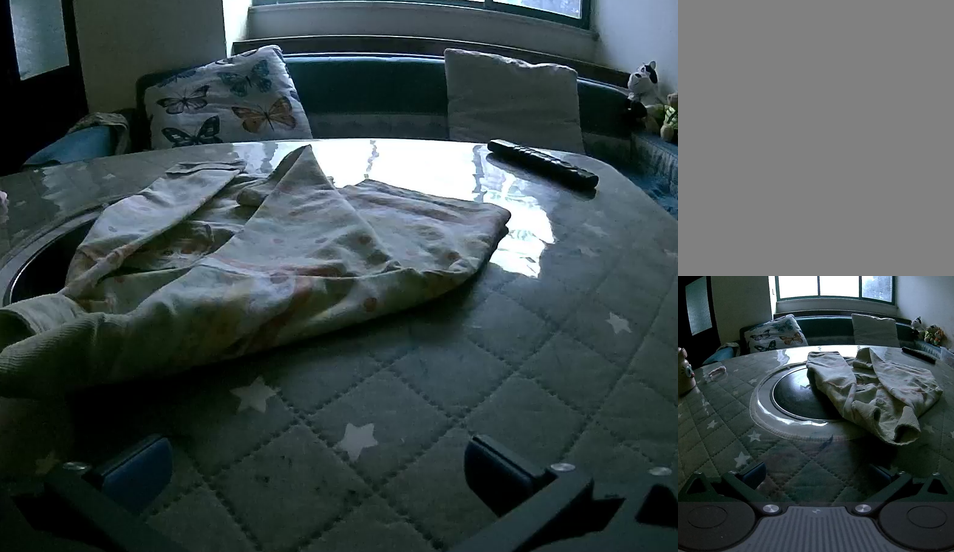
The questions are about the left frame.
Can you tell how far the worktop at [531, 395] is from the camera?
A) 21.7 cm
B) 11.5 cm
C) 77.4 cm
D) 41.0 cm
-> A
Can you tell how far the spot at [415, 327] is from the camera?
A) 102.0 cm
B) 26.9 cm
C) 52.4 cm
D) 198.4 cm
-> B
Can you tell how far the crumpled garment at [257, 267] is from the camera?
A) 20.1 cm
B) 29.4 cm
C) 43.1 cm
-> B
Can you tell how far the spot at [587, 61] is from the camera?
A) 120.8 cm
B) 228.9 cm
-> B
